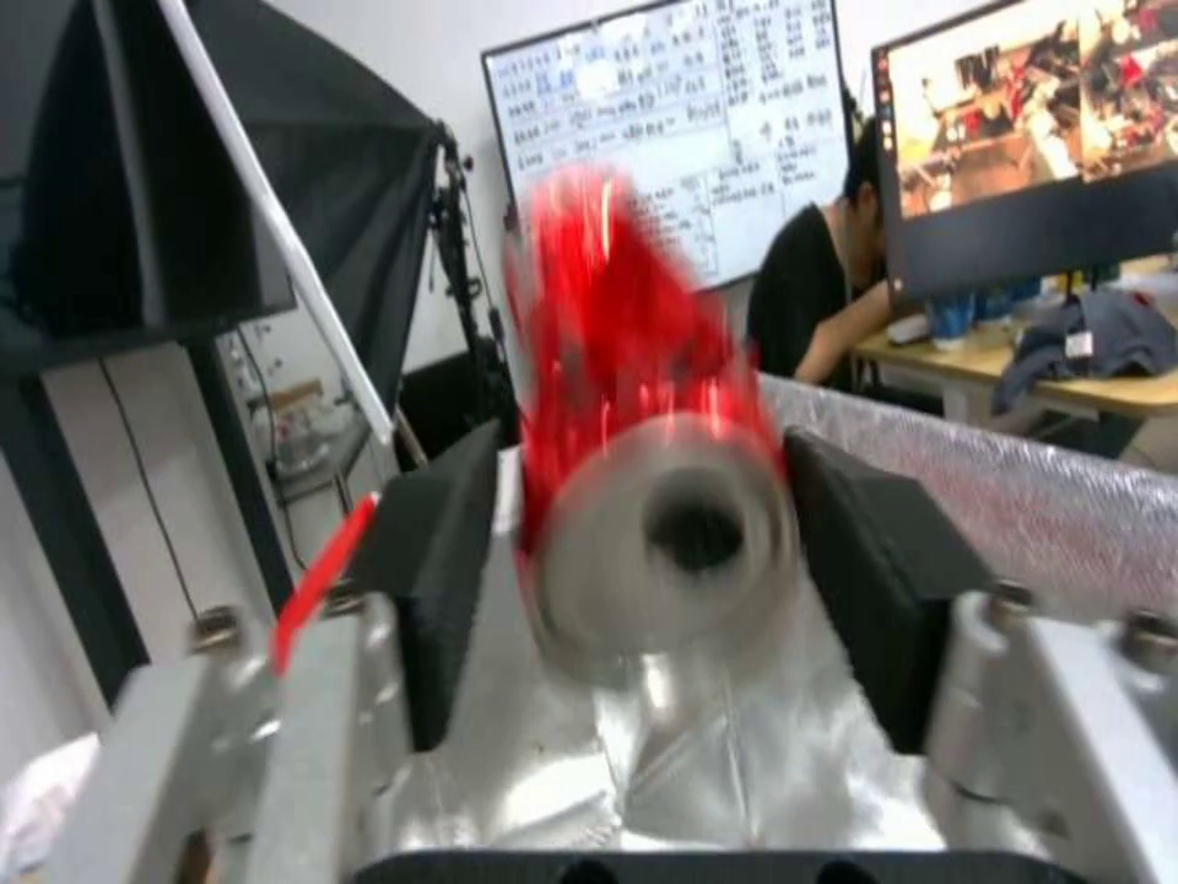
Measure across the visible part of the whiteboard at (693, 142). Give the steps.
Actual span ≈ 141.8 cm
Edge pixels: (505, 165), (845, 125)
Span in the image = √((845 - 505)² + (165 - 125)²) = 342 px
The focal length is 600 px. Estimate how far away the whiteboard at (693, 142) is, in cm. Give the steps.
Depth = focal length · actual span / span in the image = 600 · 141.8 / 342 = 248.8 cm
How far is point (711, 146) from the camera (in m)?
2.38
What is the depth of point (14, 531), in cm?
71.7
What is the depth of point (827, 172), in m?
2.51
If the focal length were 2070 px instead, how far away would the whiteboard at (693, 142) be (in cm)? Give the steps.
Depth = focal length · actual span / span in the image = 2070 · 141.8 / 342 = 858.3 cm
